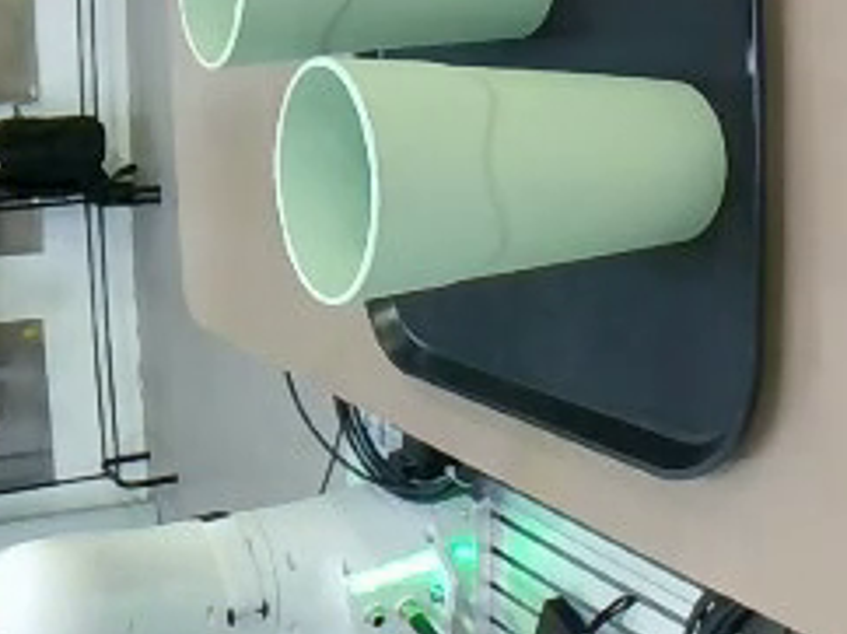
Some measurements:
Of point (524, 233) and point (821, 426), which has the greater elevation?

point (524, 233)

